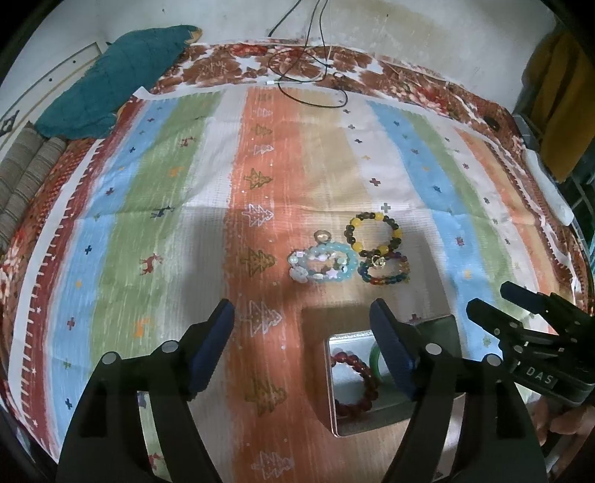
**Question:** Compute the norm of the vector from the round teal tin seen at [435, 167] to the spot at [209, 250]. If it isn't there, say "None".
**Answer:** None

